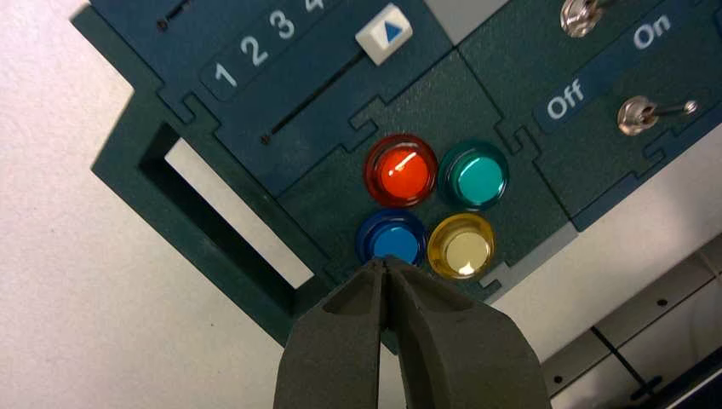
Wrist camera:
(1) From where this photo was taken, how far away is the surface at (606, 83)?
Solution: approx. 165 mm
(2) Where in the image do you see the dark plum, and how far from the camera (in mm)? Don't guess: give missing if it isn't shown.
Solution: missing
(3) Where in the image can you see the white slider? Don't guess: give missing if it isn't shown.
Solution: (384, 35)
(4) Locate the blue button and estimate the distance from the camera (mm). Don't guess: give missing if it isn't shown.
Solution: (397, 244), 164 mm
